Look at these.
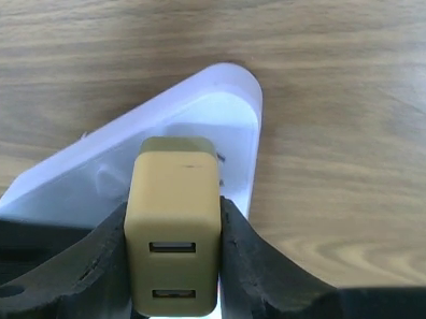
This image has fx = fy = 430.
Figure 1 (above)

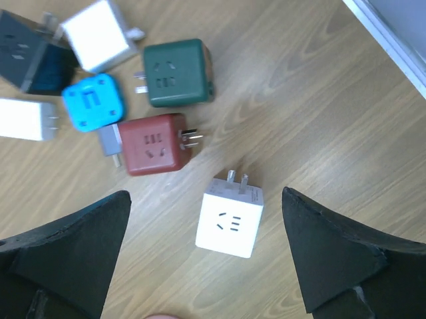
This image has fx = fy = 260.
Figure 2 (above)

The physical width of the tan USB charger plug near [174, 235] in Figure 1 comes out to 2.6 centimetres.
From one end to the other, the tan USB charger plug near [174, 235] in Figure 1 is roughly 5.6 centimetres.
